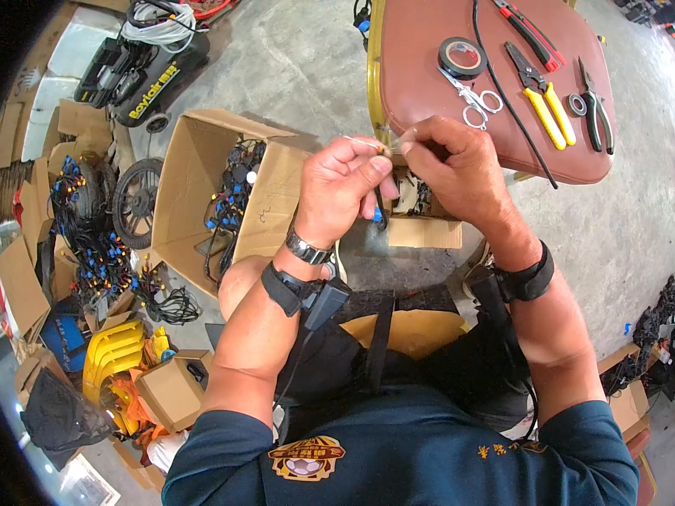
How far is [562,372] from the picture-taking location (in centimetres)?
18.6

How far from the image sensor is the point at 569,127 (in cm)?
20.2

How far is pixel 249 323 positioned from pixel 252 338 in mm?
20

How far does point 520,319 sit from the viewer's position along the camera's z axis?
0.779ft

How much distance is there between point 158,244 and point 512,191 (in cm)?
107.8

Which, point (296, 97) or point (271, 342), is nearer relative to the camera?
point (271, 342)

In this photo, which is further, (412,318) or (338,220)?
(412,318)

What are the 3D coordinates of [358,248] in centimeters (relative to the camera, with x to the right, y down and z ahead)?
(6.4, -1.4, 78.7)

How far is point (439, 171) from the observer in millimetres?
209

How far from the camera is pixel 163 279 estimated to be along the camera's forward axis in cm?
107.7

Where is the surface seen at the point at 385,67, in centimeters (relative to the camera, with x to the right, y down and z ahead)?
(5.3, -23.7, 26.4)

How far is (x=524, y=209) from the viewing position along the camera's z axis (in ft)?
2.076

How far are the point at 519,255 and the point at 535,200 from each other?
0.612 metres

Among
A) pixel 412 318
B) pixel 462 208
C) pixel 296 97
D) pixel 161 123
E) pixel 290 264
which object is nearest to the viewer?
pixel 462 208

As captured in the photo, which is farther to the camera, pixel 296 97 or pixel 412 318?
pixel 296 97

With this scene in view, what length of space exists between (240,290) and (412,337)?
0.346 m

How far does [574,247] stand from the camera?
0.601 meters

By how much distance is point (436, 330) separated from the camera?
1.586ft

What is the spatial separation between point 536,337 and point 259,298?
0.324 meters

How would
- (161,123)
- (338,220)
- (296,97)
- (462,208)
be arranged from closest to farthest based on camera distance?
(462,208)
(338,220)
(296,97)
(161,123)

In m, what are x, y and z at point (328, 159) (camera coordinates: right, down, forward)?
(-0.010, -0.089, 0.239)

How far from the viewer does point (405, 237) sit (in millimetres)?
633

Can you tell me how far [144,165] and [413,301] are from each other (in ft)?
3.774
